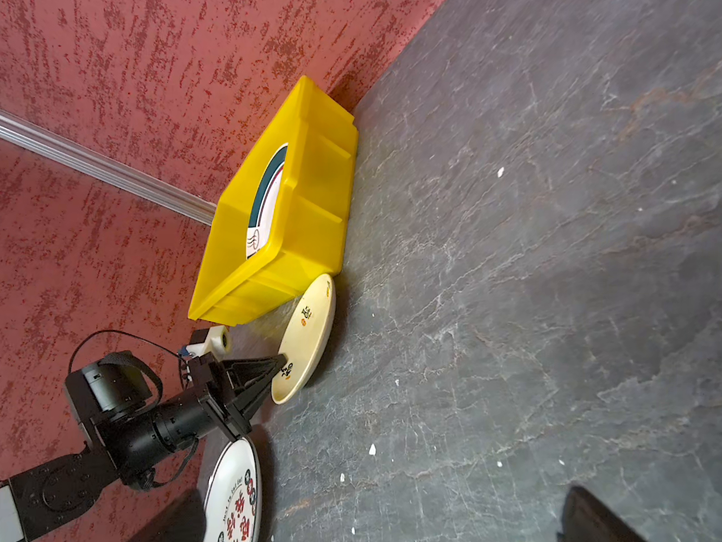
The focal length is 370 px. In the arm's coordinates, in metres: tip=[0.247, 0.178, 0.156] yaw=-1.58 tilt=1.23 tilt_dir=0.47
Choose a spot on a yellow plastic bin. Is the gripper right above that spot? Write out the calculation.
Yellow plastic bin: pixel (244, 286)
Going straight down, the gripper lands at: (618, 518)
Offset right in the image ~ -0.348 m
Offset up in the image ~ 0.259 m
Image right, in the arm's axes = (cos(yaw), sin(yaw)) = (cos(-1.58), sin(-1.58)) = (-0.009, -1.000)
Image up, in the arm's axes = (-sin(yaw), cos(yaw)) = (1.000, -0.009)
Move = offset right * image right + offset up * image up = -0.348 * (-0.009, -1.000) + 0.259 * (1.000, -0.009) = (0.262, 0.346) m
New position = tip + move = (0.247, 0.178) + (0.262, 0.346) = (0.509, 0.524) m
Length of the move = sqrt(0.262**2 + 0.346**2) = 0.434 m
Lined up (within 0.02 m)? 0.434 >= 0.02, so no
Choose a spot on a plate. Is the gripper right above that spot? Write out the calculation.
Plate: pixel (305, 336)
Going straight down, the gripper lands at: (618, 518)
Offset right in the image ~ -0.305 m
Offset up in the image ~ 0.196 m
Image right, in the arm's axes = (cos(yaw), sin(yaw)) = (cos(-1.58), sin(-1.58)) = (-0.009, -1.000)
Image up, in the arm's axes = (-sin(yaw), cos(yaw)) = (1.000, -0.009)
Move = offset right * image right + offset up * image up = -0.305 * (-0.009, -1.000) + 0.196 * (1.000, -0.009) = (0.199, 0.303) m
New position = tip + move = (0.247, 0.178) + (0.199, 0.303) = (0.446, 0.481) m
Length of the move = sqrt(0.199**2 + 0.303**2) = 0.363 m
Lined up (within 0.02 m)? 0.363 >= 0.02, so no
